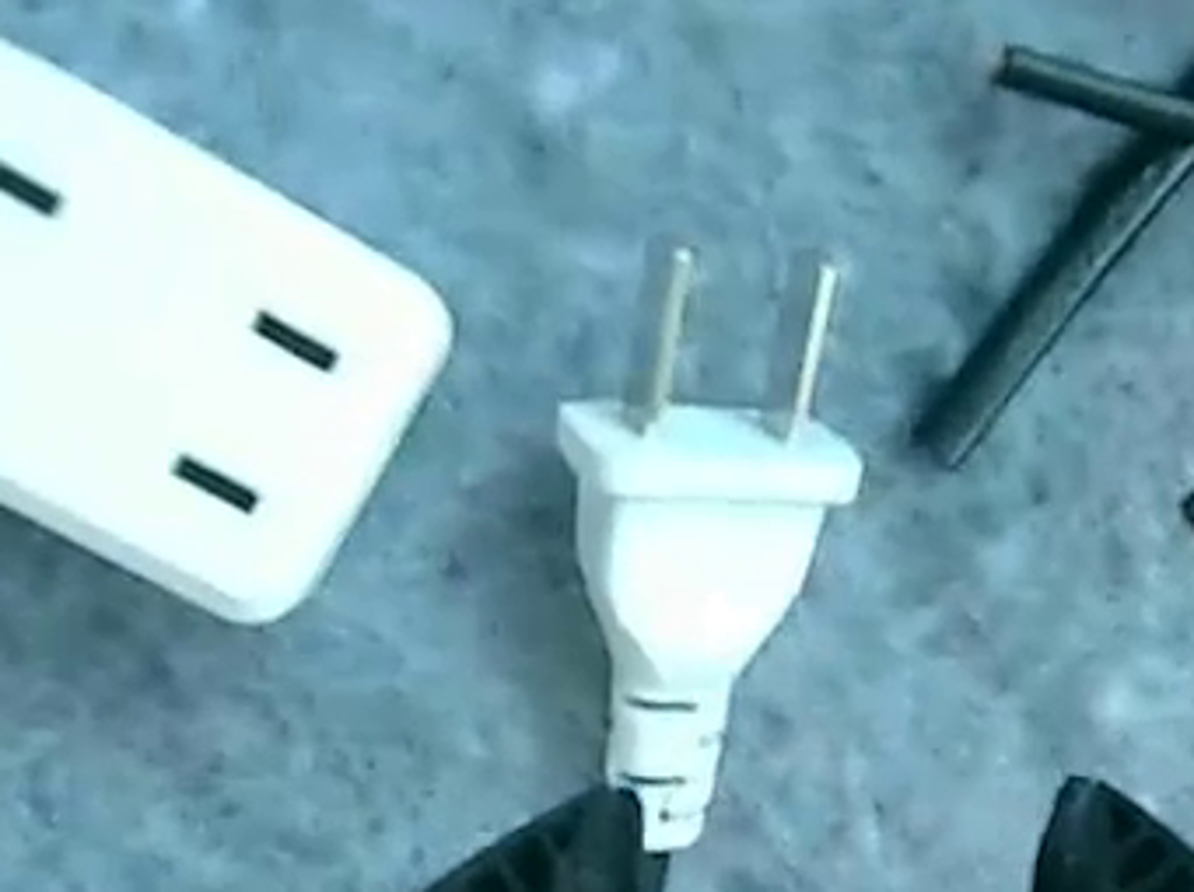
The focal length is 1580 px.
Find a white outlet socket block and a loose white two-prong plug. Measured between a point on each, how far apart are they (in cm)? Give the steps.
White outlet socket block: at (50, 292), depth ≈ 11.4 cm
Loose white two-prong plug: at (705, 533), depth ≈ 12.8 cm
Offset in the image plane ≈ 4.9 cm
Depth offset = 12.8 − 11.4 = 1.4 cm
Total distance = √(offset in the image plane² + depth offset²) = √(4.9² + 1.4²) = 5.1 cm
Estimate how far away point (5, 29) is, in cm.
12.8
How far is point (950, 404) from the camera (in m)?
0.138
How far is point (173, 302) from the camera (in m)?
0.115
